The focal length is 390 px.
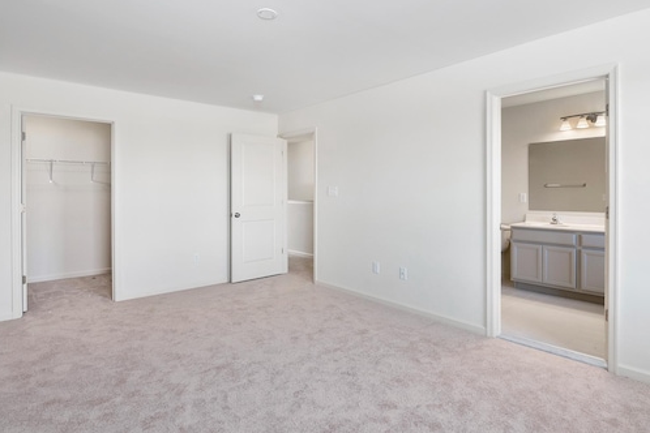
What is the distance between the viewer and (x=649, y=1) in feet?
7.46

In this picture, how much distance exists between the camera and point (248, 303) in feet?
14.3

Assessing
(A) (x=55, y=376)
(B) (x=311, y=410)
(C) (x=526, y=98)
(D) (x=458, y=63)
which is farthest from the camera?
(C) (x=526, y=98)

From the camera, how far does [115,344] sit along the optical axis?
3242 millimetres

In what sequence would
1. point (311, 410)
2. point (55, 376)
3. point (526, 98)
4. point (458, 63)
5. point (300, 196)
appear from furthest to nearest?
1. point (300, 196)
2. point (526, 98)
3. point (458, 63)
4. point (55, 376)
5. point (311, 410)

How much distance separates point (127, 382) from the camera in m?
2.61

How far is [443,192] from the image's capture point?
3.62 meters

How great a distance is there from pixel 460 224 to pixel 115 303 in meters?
3.78

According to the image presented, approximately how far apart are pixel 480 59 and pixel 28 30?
348 centimetres

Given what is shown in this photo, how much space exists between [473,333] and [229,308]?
2.44m

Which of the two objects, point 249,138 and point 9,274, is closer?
point 9,274

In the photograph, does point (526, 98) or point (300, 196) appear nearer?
point (526, 98)

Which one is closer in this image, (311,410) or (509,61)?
(311,410)

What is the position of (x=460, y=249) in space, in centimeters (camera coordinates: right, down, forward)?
(124, 30, 351)

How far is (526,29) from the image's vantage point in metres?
2.69

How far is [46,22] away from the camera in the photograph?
2.62 m

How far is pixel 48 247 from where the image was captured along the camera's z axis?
5.60 metres

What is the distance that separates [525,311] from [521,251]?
3.12 ft

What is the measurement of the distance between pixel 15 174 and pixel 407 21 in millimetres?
3903

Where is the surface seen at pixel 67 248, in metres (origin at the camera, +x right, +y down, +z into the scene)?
(-3.70, 0.45, 5.73)

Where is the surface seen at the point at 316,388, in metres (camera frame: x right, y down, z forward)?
(-0.05, 1.08, 2.50)

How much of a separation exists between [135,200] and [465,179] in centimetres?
367

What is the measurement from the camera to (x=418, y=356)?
2.94m
